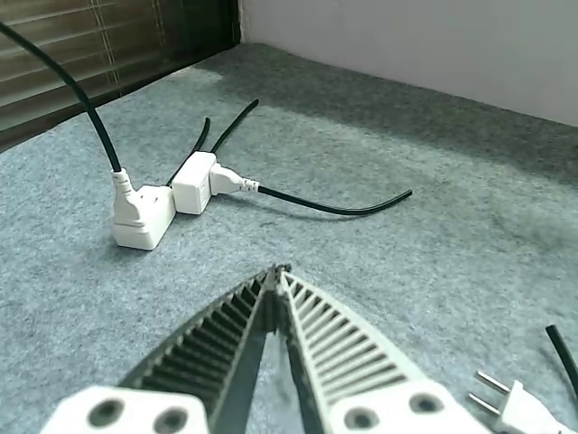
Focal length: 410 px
What distance separates the stray plug located at 519,408 from the spot at pixel 497,92?
A. 68.9 centimetres
B. 33.0 centimetres
-> B.
What distance separates the spot at pixel 543,317 from the spot at pixel 229,156?
A. 243.0 centimetres
B. 26.3 centimetres
C. 115.8 centimetres
D. 55.2 centimetres
-> B.
What distance separates the spot at pixel 69,305 from the spot at pixel 179,31?
A. 41.9 centimetres
B. 71.8 centimetres
C. 123.1 centimetres
D. 211.1 centimetres
-> A.
What distance separates the spot at pixel 90,201 from the spot at pixel 399,155?
A. 3.9 centimetres
B. 26.1 centimetres
C. 7.4 centimetres
D. 13.9 centimetres
-> B.
Please report how much more distance separates the camera from the spot at pixel 497,92 than from the spot at pixel 69,305.
A. 34.3 centimetres
B. 16.4 centimetres
-> B.
In this picture, how far from the camera is the stray plug located at 519,408?
A. 37.1 centimetres
B. 52.8 centimetres
C. 26.1 centimetres
D. 18.3 centimetres
-> D.
